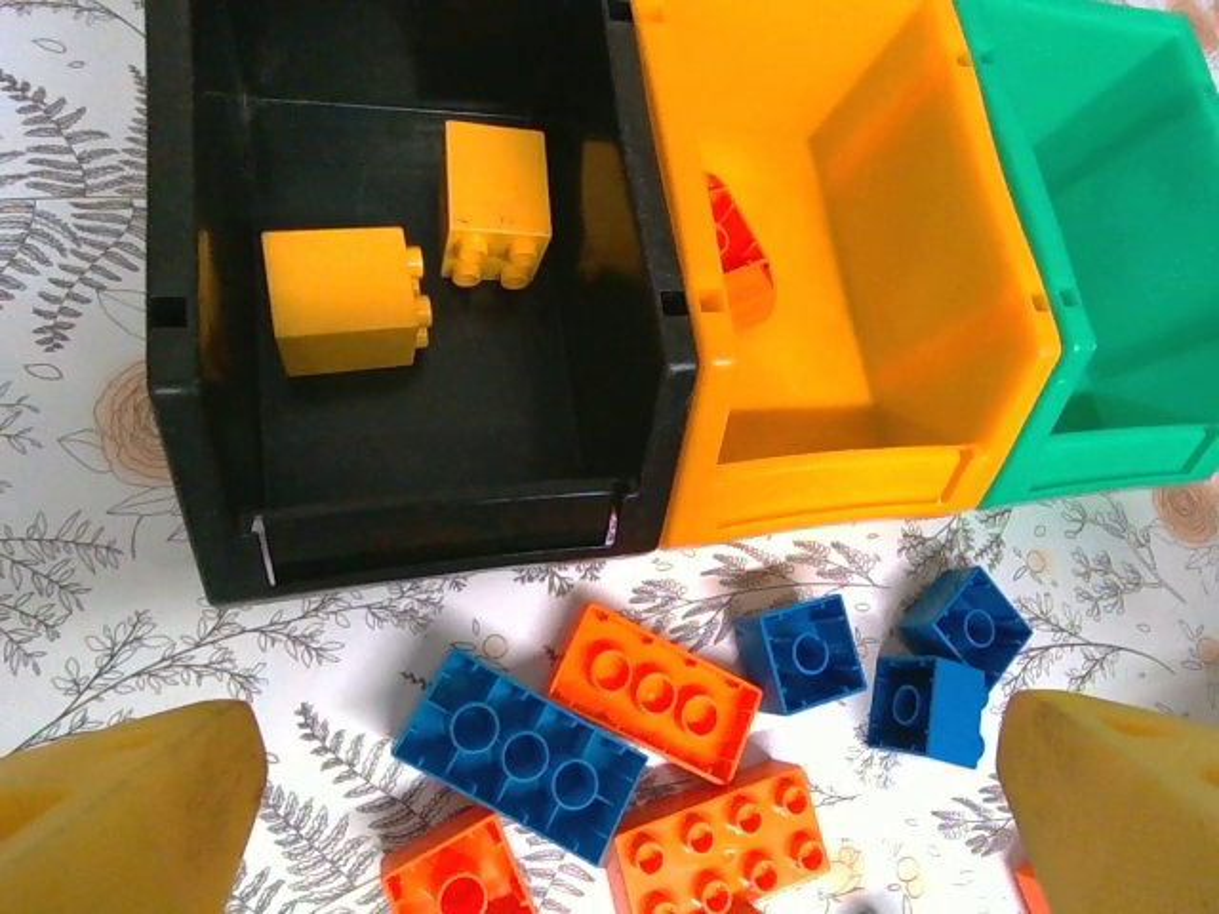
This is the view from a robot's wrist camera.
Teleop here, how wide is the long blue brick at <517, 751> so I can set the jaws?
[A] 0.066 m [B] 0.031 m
B

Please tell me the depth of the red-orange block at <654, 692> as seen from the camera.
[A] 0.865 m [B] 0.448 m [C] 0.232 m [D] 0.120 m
C

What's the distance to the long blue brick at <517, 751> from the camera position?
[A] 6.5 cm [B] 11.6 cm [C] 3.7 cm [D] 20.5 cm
D

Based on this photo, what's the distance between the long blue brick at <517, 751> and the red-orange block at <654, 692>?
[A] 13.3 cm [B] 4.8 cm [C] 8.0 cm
B

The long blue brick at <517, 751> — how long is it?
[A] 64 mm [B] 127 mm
A

